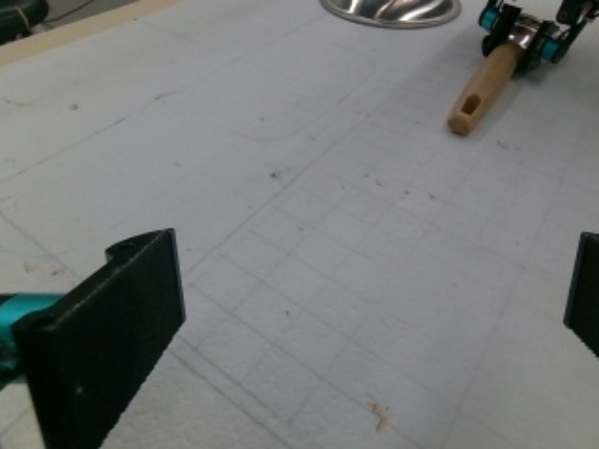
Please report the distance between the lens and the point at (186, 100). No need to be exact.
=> Around 30 cm
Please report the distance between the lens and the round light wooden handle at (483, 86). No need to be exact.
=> Around 28 cm
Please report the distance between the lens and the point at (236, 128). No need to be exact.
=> Around 27 cm
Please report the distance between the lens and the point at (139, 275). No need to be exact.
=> Around 8 cm
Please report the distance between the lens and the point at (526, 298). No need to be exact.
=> Around 17 cm
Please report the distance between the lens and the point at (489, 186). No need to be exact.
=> Around 23 cm
